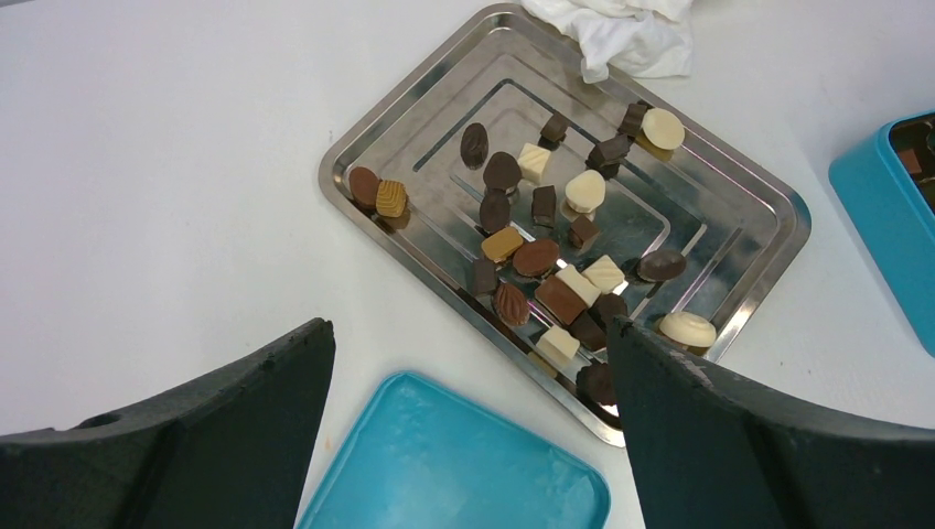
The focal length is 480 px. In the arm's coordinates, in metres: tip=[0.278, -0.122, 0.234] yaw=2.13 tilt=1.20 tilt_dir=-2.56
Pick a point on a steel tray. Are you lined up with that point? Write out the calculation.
Steel tray: pixel (699, 204)
Going straight down, the gripper lands at: (486, 382)
Error right in the picture: about 0.180 m
Error up in the picture: about 0.143 m
Picture right, in the arm's axes = (cos(yaw), sin(yaw)) = (cos(2.13), sin(2.13)) = (-0.531, 0.848)
Picture up, in the arm's axes = (-sin(yaw), cos(yaw)) = (-0.848, -0.531)
Move = error right * picture right + error up * picture up = 0.180 * (-0.531, 0.848) + 0.143 * (-0.848, -0.531) = (-0.217, 0.077) m
Goal = tip + move = (0.278, -0.122) + (-0.217, 0.077) = (0.061, -0.045) m
Length of the move = sqrt((-0.217)^2 + 0.077^2) = 0.230 m
Lined up (within 0.02 m)? 0.230 >= 0.02, so no
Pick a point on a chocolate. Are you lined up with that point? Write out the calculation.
Chocolate: pixel (475, 143)
Going straight down, the gripper lands at: (486, 382)
Error right in the picture: about -0.006 m
Error up in the picture: about 0.198 m
Picture right, in the arm's axes = (cos(yaw), sin(yaw)) = (cos(2.13), sin(2.13)) = (-0.531, 0.848)
Picture up, in the arm's axes = (-sin(yaw), cos(yaw)) = (-0.848, -0.531)
Move = error right * picture right + error up * picture up = -0.006 * (-0.531, 0.848) + 0.198 * (-0.848, -0.531) = (-0.165, -0.110) m
Goal = tip + move = (0.278, -0.122) + (-0.165, -0.110) = (0.113, -0.232) m
Length of the move = sqrt((-0.165)^2 + (-0.110)^2) = 0.198 m
Lined up (within 0.02 m)? 0.198 >= 0.02, so no
